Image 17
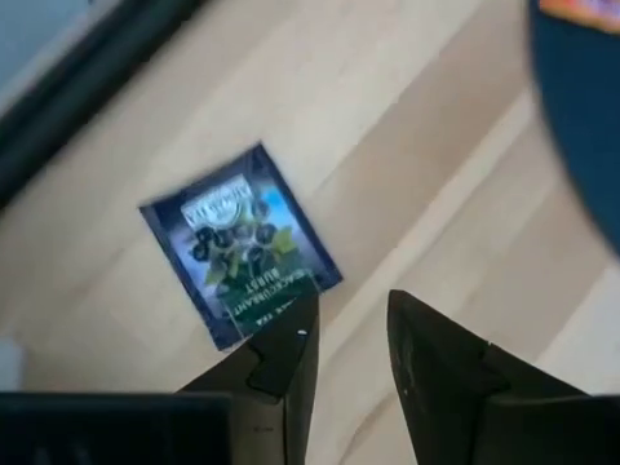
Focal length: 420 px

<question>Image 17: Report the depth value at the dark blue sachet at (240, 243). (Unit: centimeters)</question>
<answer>That's 19.7 cm.</answer>
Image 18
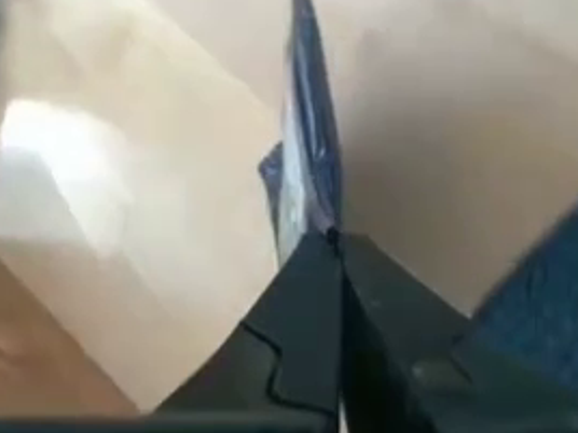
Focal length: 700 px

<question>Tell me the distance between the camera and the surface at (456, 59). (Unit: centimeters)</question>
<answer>Depth: 15.0 cm.</answer>
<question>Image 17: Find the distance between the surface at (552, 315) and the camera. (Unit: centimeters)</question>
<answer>Maybe 21.0 cm.</answer>
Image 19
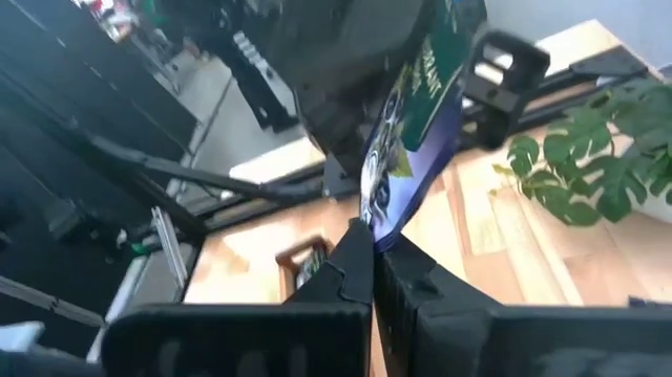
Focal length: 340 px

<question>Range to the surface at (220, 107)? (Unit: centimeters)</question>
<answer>Close to 371.0 cm.</answer>
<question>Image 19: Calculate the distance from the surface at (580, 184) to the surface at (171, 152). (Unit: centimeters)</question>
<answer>Around 328.2 cm.</answer>
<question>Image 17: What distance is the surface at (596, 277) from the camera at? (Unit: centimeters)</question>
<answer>The surface at (596, 277) sits about 21.3 cm away.</answer>
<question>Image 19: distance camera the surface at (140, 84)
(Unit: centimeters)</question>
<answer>299.4 cm from the camera.</answer>
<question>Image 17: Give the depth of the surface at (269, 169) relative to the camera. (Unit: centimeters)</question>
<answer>I'd estimate 20.2 cm.</answer>
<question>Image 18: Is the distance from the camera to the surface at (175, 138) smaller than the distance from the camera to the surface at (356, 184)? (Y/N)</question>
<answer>N</answer>
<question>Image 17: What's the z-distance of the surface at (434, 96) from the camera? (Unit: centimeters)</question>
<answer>21.4 cm or so.</answer>
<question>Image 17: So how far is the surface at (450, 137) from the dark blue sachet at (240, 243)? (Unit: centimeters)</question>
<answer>11.8 cm or so.</answer>
